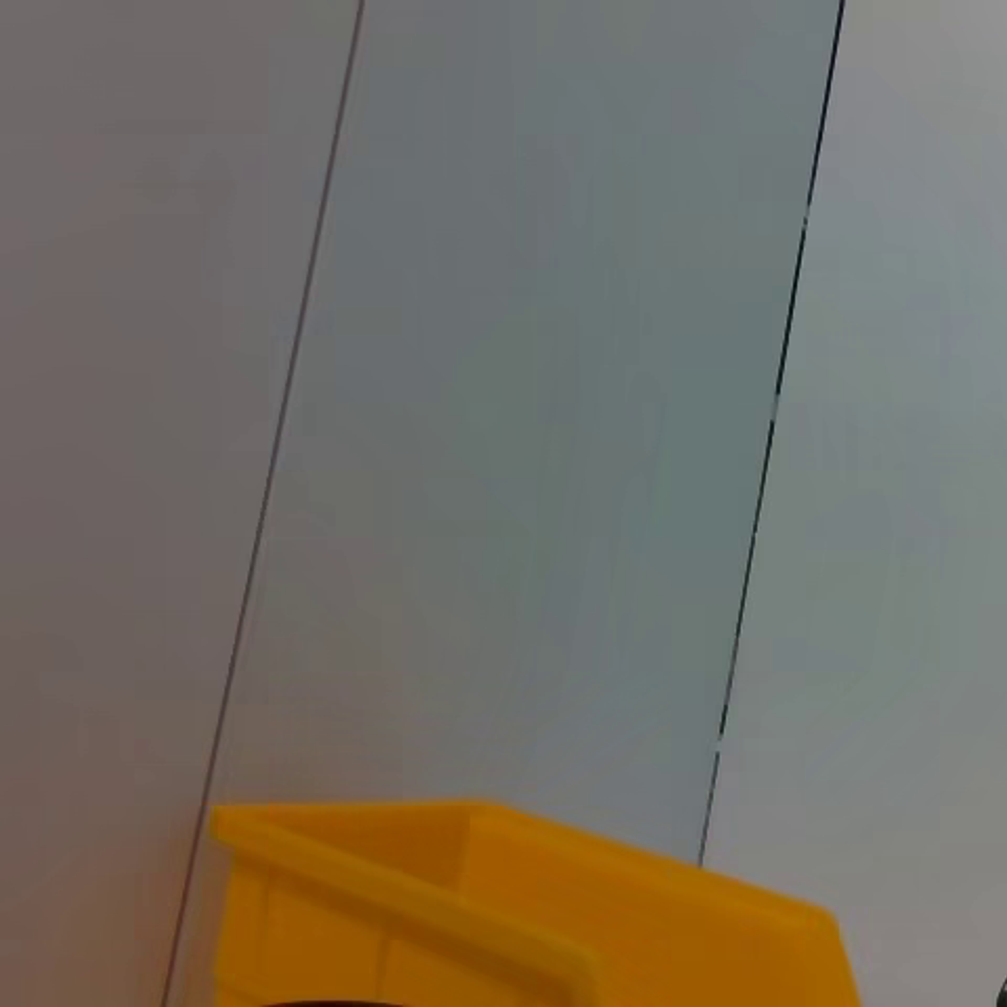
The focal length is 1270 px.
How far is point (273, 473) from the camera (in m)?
0.50
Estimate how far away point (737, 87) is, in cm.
76.6
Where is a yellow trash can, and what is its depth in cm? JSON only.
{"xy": [389, 903], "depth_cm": 41.2}
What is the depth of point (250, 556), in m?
0.50
